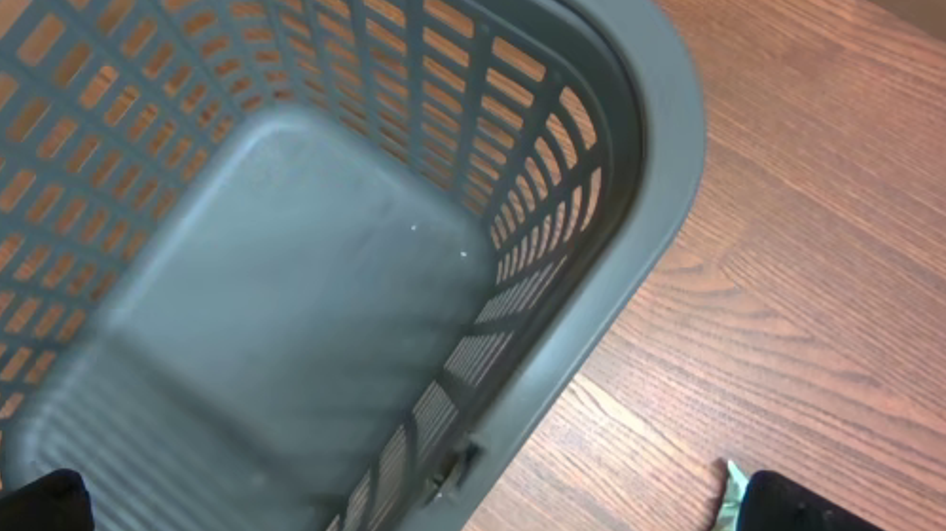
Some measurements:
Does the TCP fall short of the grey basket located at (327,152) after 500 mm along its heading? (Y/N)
N

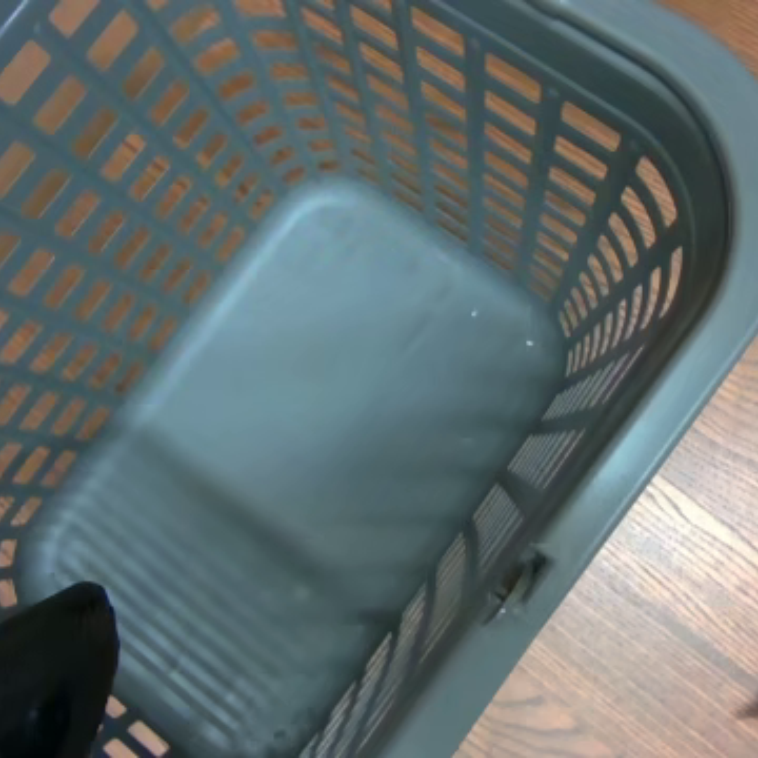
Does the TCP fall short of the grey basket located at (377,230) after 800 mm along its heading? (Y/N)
N

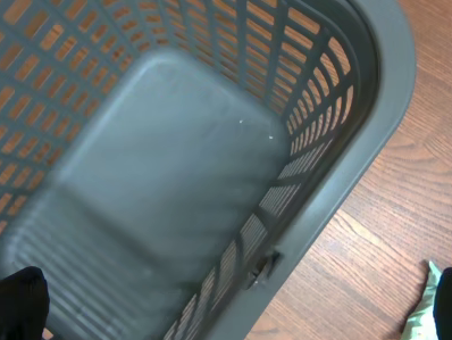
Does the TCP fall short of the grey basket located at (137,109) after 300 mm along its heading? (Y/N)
Y

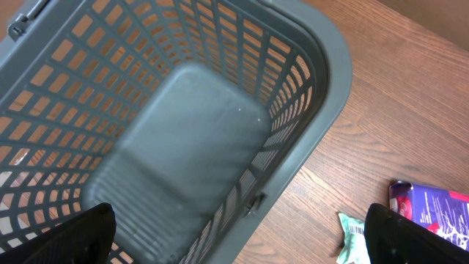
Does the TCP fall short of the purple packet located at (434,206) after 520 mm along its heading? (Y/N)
N

